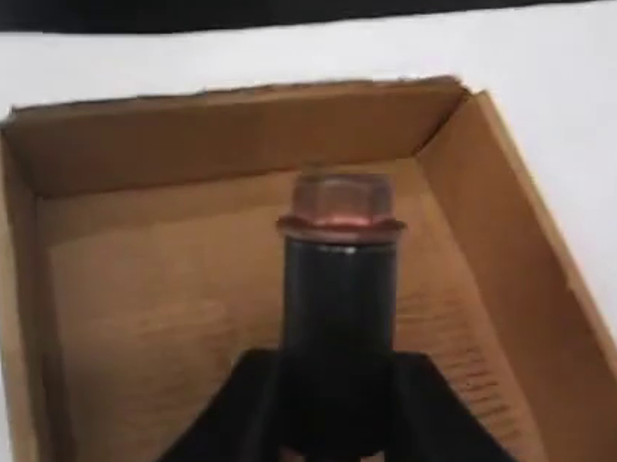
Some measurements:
Going by depth from the camera, is the surface at x=301, y=390 the nearer one relative to the surface at x=435, y=322? Answer yes or no.
yes
Is the surface at x=47, y=125 in excess of 10 cm from the lens? Answer yes or no.
yes
So which is further, the surface at x=237, y=400 or the cardboard box @ x=224, y=134?
the cardboard box @ x=224, y=134
I'd like the distance from the camera to the surface at x=203, y=425.
9.2 cm
